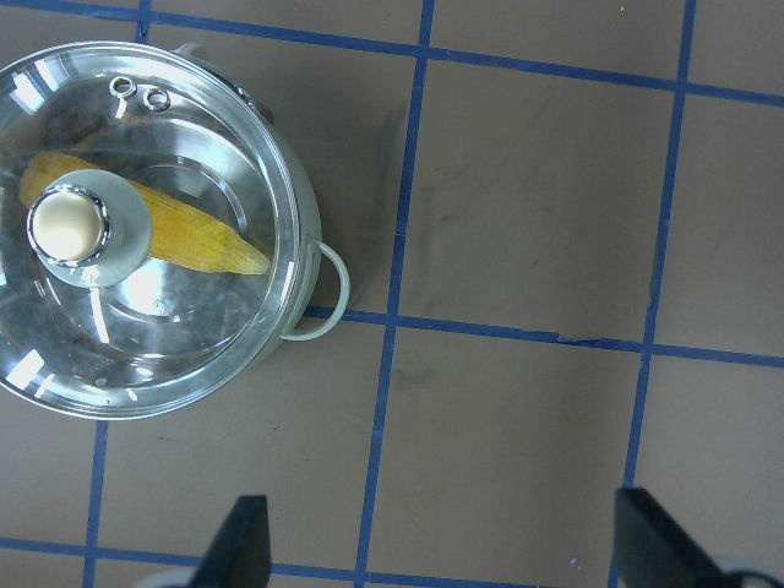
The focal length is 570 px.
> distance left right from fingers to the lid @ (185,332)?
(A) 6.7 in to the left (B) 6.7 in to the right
(A) 6.7 in to the left
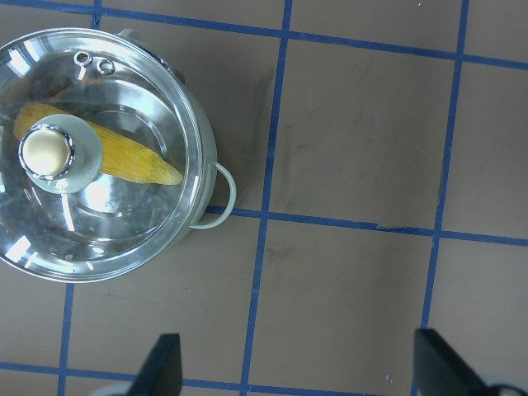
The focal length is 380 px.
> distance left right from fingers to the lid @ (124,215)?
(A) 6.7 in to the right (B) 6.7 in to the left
(B) 6.7 in to the left
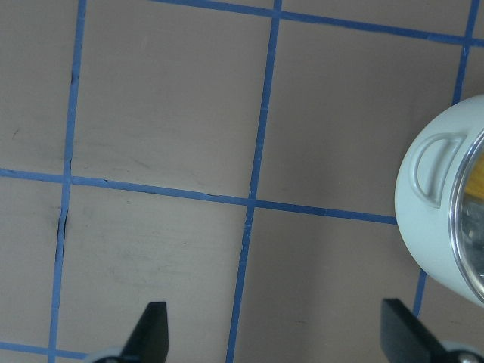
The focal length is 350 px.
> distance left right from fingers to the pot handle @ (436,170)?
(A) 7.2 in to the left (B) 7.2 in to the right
(B) 7.2 in to the right
